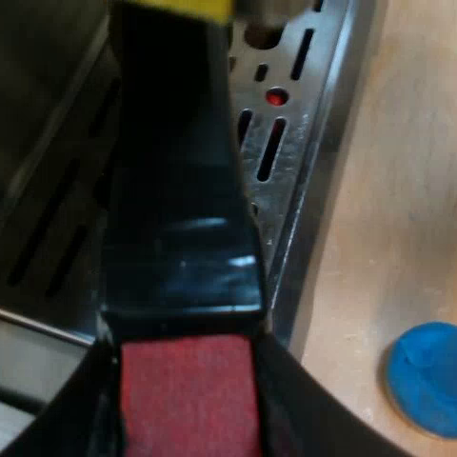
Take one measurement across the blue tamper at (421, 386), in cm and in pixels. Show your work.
True size ~ 4.3 cm
Endpoints: (421, 325), (421, 427)
Size in pixels = 427 - 325 = 102 px
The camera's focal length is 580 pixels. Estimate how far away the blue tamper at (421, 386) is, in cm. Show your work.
Depth = focal length * true size / size in pixels = 580 * 4.3 / 102 = 24.5 cm
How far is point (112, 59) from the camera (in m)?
0.283
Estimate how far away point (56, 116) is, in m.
0.264
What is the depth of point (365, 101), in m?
0.343
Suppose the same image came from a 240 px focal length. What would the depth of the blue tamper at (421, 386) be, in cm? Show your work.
Depth = focal length * true size / size in pixels = 240 * 4.3 / 102 = 10.1 cm
